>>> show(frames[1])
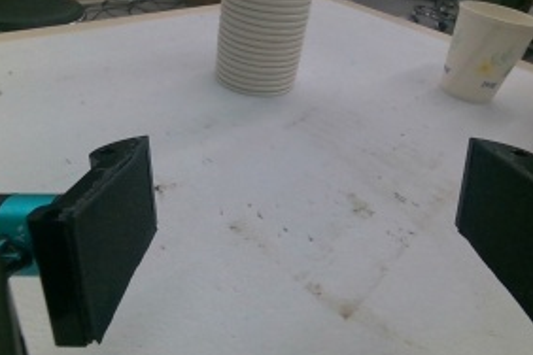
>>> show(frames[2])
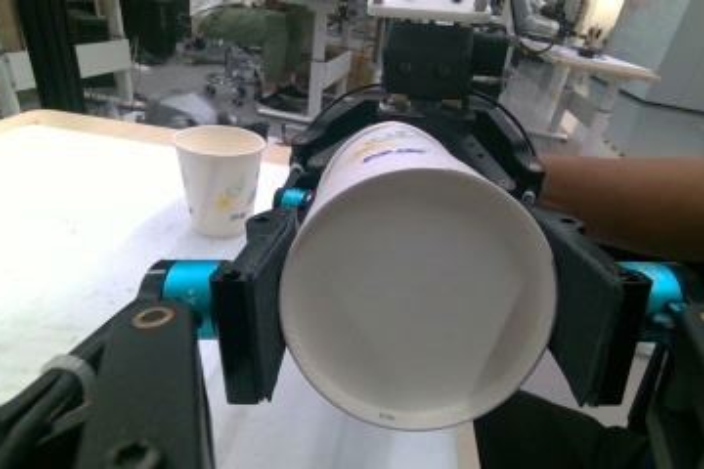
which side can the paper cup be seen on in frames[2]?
left
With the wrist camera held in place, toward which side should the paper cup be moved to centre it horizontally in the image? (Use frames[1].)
left
